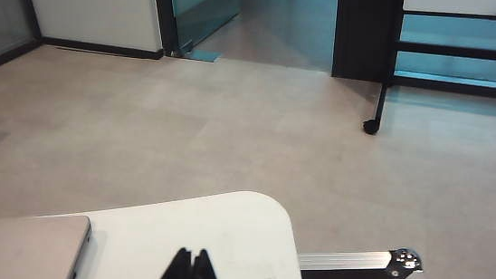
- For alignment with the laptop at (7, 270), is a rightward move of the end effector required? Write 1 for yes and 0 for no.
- 0
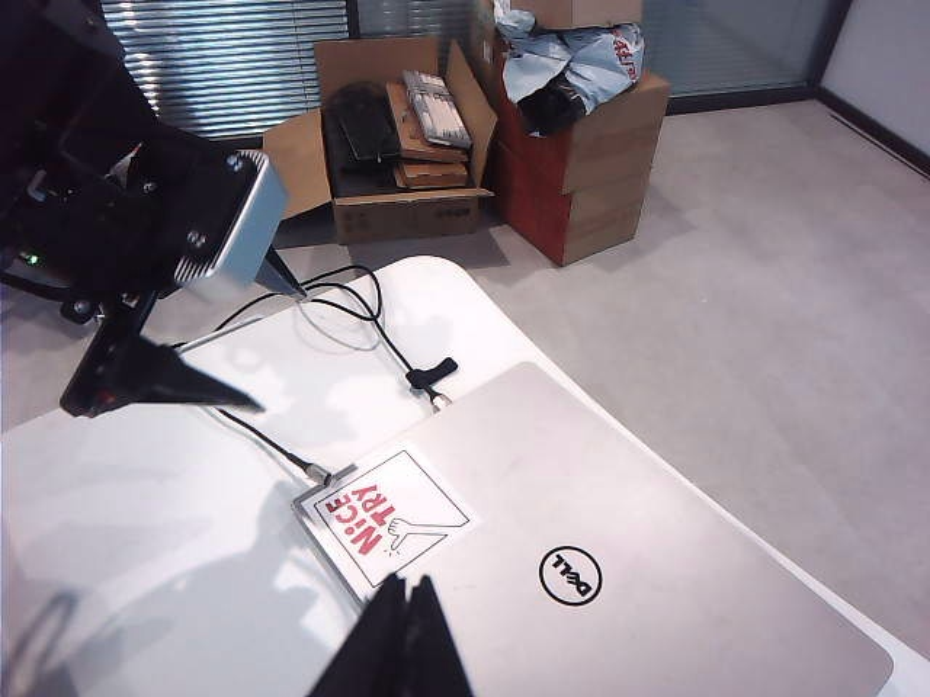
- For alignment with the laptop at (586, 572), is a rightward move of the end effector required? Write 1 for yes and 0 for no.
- 1
